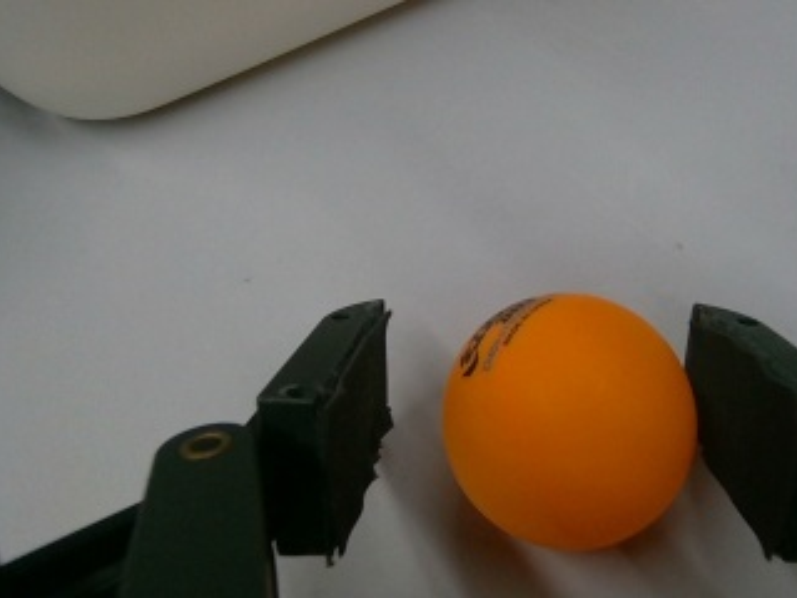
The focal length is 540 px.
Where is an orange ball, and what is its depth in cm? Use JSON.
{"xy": [569, 404], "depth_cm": 7.3}
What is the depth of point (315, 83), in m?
0.174
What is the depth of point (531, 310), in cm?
8.2
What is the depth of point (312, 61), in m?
0.181
